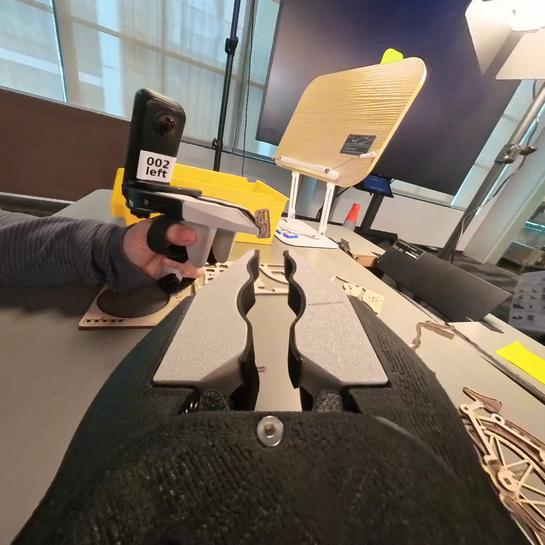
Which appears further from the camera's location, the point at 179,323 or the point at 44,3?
the point at 44,3

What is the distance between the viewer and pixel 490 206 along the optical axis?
13.416 feet

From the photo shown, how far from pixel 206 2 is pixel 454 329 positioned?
10.119ft

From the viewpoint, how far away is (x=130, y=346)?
196 millimetres

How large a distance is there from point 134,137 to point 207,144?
2.70 m

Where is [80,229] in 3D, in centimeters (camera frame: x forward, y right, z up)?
(22.8, -19.1, 4.3)

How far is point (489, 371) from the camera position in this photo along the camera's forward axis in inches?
10.87

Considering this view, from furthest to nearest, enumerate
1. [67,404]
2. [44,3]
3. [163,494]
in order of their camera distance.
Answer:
[44,3], [67,404], [163,494]

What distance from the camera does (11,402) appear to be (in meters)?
0.14

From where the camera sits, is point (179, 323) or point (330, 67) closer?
point (179, 323)

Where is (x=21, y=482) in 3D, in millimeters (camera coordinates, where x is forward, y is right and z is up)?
(113, -124, -104)

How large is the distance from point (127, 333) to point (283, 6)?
1602mm

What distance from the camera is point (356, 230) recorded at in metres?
1.84

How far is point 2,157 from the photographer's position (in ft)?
6.33

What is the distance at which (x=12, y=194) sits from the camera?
6.702 feet

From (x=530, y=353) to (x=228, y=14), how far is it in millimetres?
3117

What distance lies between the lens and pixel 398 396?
60mm
